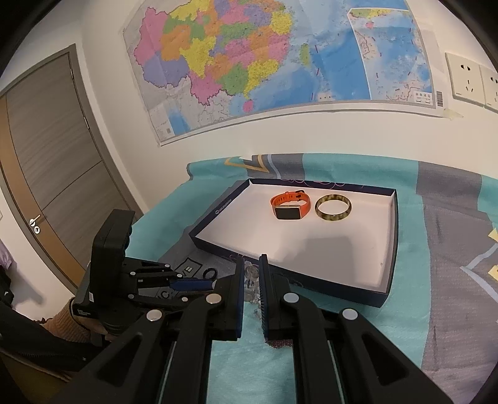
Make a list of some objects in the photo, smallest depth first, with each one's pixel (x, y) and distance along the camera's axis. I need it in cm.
white shallow box: [352, 258], 21.1 cm
brown patterned bracelet: [327, 217], 27.5 cm
orange smart watch: [288, 212], 29.9 cm

